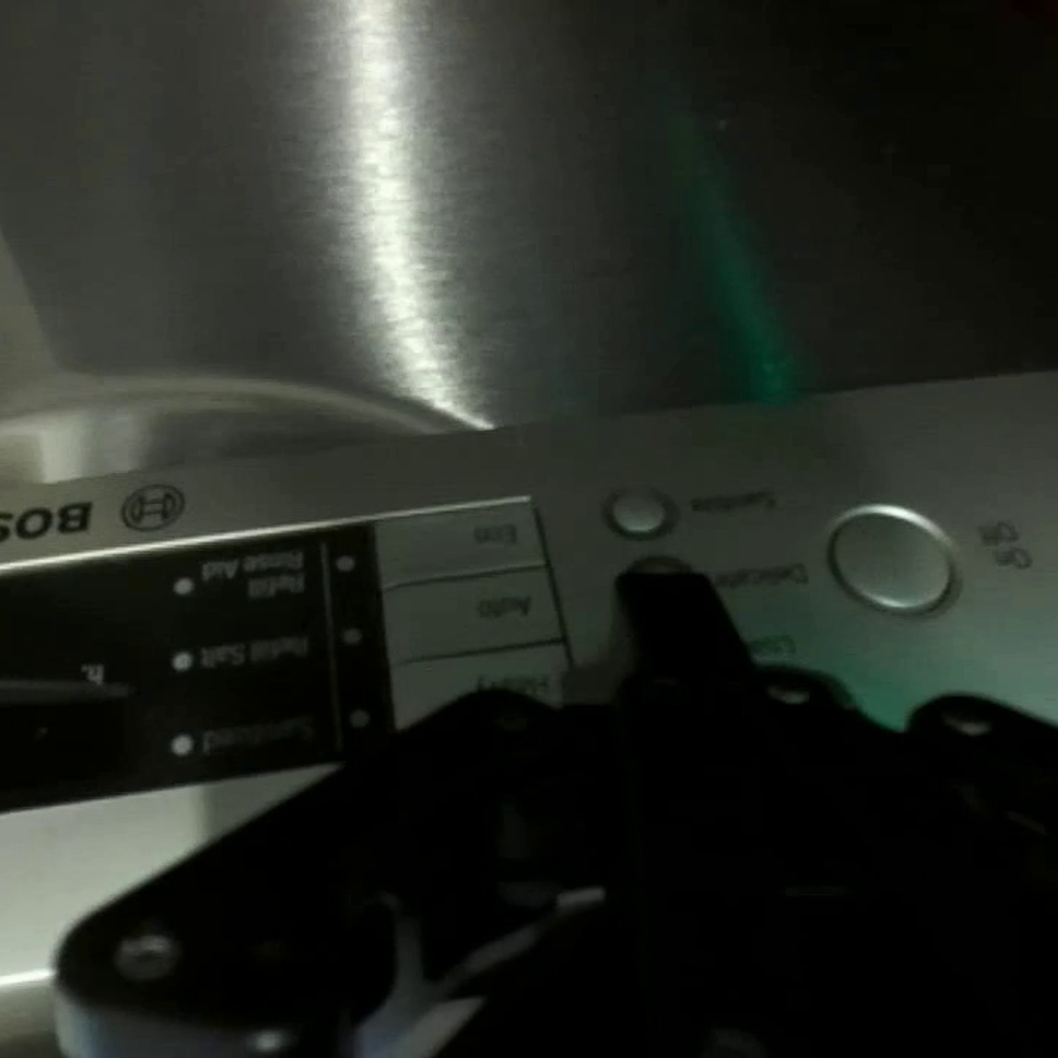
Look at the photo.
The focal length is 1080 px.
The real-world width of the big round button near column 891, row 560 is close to 2.1 cm.
